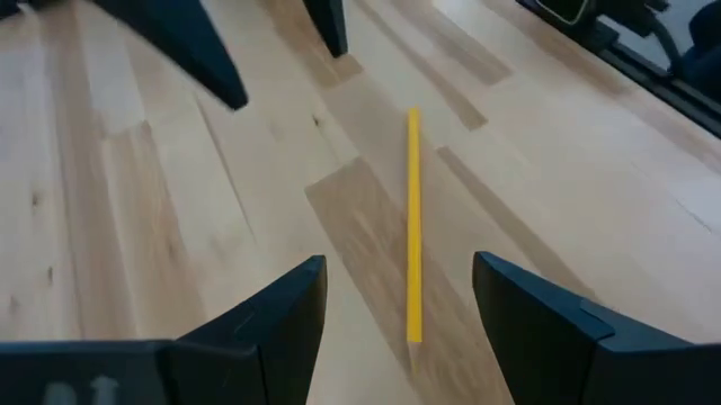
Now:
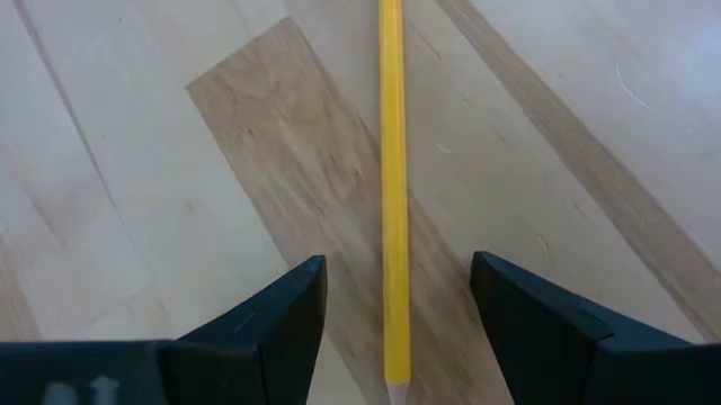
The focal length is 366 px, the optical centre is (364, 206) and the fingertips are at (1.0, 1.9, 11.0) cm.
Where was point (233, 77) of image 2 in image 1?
[330, 185]
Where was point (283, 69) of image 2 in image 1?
[357, 182]
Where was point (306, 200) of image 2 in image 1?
[366, 248]
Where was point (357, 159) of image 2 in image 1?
[394, 227]
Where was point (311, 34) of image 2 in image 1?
[372, 165]
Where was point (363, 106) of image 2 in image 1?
[398, 200]
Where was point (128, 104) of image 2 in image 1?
[272, 196]
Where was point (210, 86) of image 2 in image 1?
[317, 189]
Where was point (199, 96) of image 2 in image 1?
[311, 194]
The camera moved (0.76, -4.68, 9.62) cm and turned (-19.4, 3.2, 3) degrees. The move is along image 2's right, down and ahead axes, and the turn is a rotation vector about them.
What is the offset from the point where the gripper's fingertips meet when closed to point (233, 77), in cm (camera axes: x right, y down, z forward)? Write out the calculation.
In image 1: (330, 185)
Lens distortion: small
With the camera's turn undone = (330, 185) rotated by (19.4, -3.2, -3) degrees = (301, 55)
Parallax in x = 301 - 233 = 68 px
Pixels from centre = 301 - 364 = -63 px
Depth = (focal length * move right - pixels from centre * move ahead) / parallax = (366 * 0.76 - (-63) * 9.62) / 68 = (278.16 - (-606.06)) / 68 = 884.22 / 68 = 13.0 cm
Right of the camera = (x - centre x) * depth / focal length = (233 - 364) * 13.0 / 366 = -4.7 cm
Down from the camera = (y - centre y) * depth / focal length = (77 - 206) * 13.0 / 366 = -4.6 cm
From the fingertips = (right, down, depth) - fingertips = (-4.7, -4.6, 13.0) - (1.0, 1.9, 11.0) = (-5.7, -6.5, 2.0) cm
Is that point where the fingertips would close? no
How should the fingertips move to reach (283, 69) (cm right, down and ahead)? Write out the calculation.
In image 1: (357, 182)
Lens distortion: small
With the camera's turn undone = (357, 182) rotated by (19.4, -3.2, -3) degrees = (330, 50)
Parallax in x = 330 - 283 = 47 px
Pixels from centre = 330 - 364 = -34 px
Depth = (focal length * move right - pixels from centre * move ahead) / parallax = (366 * 0.76 - (-34) * 9.62) / 47 = (278.16 - (-327.08)) / 47 = 605.24 / 47 = 12.9 cm
Right of the camera = (x - centre x) * depth / focal length = (283 - 364) * 12.9 / 366 = -2.9 cm
Down from the camera = (y - centre y) * depth / focal length = (69 - 206) * 12.9 / 366 = -4.8 cm
From the fingertips = (right, down, depth) - fingertips = (-2.9, -4.8, 12.9) - (1.0, 1.9, 11.0) = (-3.9, -6.7, 1.9) cm
Is that point where the fingertips would close? no
